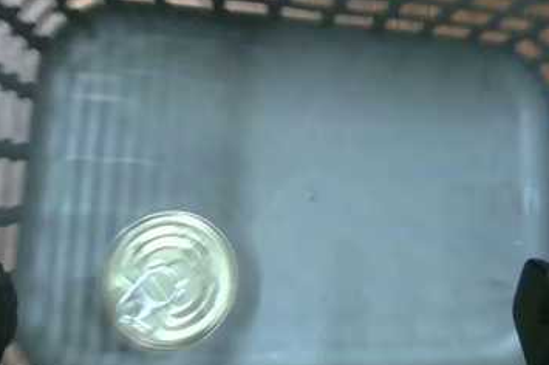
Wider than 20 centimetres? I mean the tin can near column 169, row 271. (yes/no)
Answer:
No.
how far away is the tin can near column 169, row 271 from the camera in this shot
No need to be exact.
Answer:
About 12 inches from the camera.
